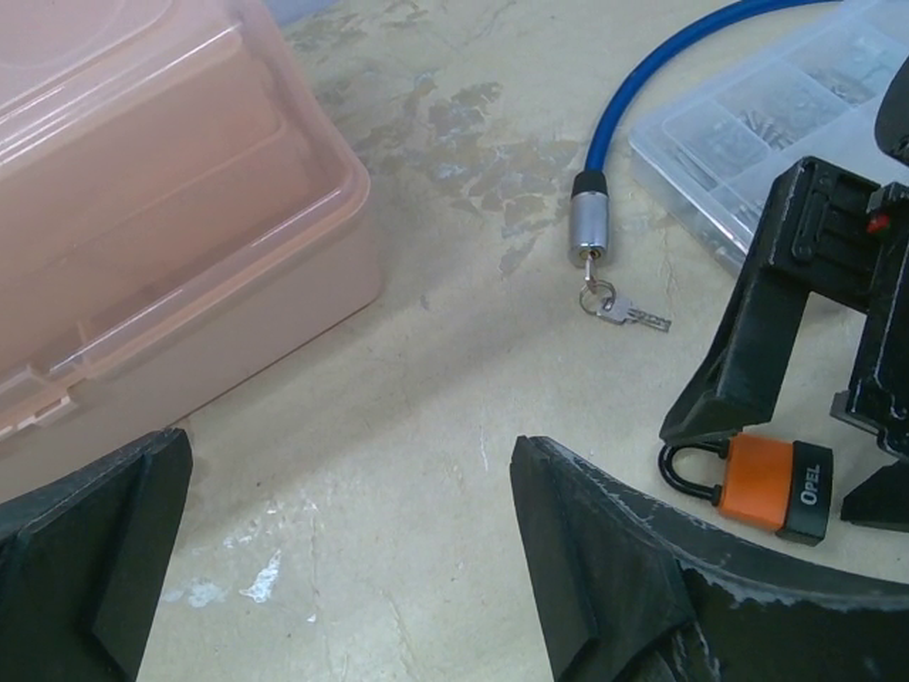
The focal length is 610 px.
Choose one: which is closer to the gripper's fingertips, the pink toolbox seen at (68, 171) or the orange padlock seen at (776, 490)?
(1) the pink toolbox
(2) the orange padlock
1
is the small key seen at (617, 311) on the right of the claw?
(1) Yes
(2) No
1
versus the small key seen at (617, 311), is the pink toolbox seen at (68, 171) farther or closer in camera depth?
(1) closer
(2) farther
1
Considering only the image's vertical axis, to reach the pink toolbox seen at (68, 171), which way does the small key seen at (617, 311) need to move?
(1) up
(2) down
1
